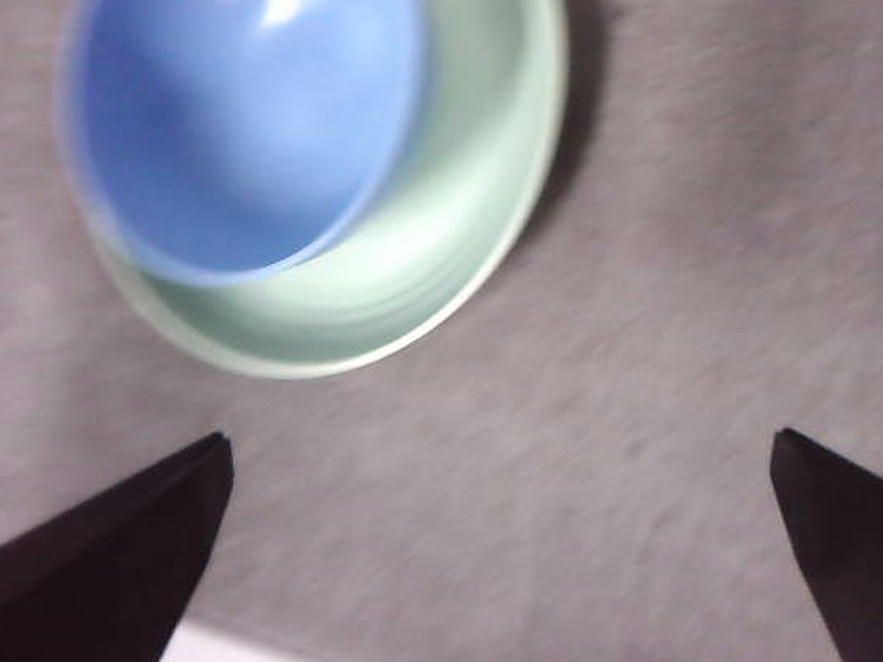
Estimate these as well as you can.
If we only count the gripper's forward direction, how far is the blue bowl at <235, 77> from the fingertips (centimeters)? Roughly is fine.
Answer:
About 20 centimeters.
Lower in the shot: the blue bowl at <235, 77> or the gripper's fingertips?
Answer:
The gripper's fingertips are lower in the shot.
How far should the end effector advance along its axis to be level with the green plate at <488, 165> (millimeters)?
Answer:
I'd say 156 millimeters.
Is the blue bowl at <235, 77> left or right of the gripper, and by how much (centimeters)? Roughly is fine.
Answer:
Maybe 11 centimeters to the left.
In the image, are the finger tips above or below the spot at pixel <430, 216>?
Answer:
In the image, the finger tips are below the spot at pixel <430, 216>.
